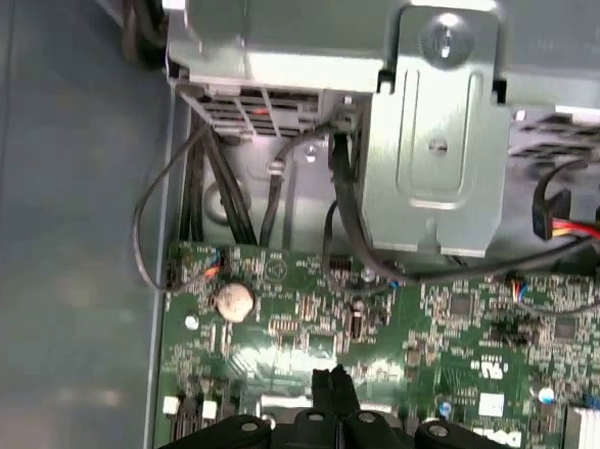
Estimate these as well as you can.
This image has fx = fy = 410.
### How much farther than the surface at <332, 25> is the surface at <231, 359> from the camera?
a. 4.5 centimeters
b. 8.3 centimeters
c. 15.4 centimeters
b.

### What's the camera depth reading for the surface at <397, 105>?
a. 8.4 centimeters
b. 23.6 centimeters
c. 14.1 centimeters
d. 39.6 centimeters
c.

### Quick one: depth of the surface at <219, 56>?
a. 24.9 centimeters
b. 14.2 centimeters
b.

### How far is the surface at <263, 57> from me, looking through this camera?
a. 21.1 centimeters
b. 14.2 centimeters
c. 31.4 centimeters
b.

